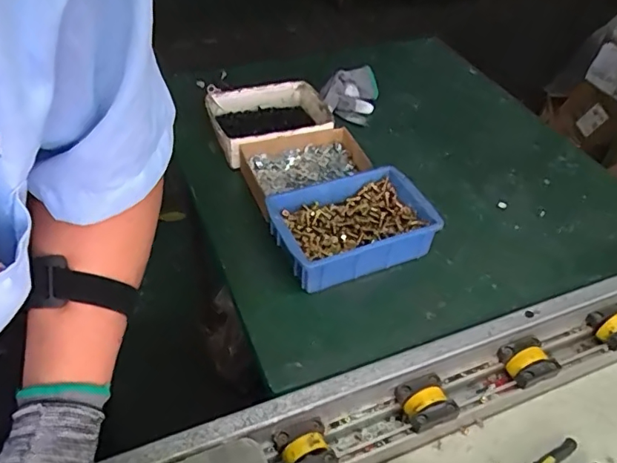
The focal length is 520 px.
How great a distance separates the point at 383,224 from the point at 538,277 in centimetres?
21.0

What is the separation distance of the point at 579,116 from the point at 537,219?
4.639ft

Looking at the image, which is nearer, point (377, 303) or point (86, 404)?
point (86, 404)

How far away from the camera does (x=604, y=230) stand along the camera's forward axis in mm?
751

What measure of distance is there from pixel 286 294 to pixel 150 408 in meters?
0.892

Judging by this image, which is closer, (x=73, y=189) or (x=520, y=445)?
(x=73, y=189)

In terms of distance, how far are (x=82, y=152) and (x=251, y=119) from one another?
58.0 centimetres

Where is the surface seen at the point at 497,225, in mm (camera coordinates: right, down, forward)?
(270, -8, 747)

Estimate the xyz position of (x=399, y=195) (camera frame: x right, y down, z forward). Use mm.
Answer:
(124, -49, 710)

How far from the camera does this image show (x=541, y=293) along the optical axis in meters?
0.652

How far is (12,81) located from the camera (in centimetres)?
24.8

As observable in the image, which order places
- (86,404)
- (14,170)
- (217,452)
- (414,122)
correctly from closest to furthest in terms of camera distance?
1. (14,170)
2. (86,404)
3. (217,452)
4. (414,122)

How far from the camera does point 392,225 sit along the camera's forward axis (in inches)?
27.12

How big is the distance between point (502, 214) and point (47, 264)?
0.629m

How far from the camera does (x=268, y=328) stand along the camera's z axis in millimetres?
601

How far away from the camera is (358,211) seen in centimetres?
71.6

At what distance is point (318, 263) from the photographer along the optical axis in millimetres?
608

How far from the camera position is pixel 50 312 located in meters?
0.358

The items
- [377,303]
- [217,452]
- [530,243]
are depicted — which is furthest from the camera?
[530,243]

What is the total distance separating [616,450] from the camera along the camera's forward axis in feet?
1.937

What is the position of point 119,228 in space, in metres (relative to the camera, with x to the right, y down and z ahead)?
(-0.142, -0.002, 0.390)

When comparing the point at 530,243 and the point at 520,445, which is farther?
the point at 530,243

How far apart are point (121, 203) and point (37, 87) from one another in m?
0.126
